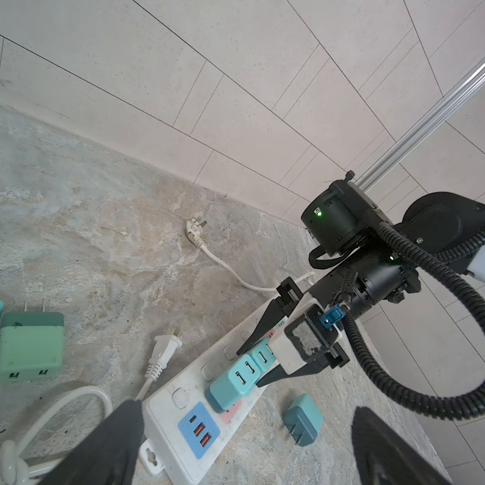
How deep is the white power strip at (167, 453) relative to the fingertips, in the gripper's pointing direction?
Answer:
70 millimetres forward.
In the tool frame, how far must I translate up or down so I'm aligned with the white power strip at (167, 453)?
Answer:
155 millimetres down.
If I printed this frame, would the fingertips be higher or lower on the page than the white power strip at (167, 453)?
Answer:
Higher.
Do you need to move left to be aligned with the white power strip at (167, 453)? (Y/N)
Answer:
Y
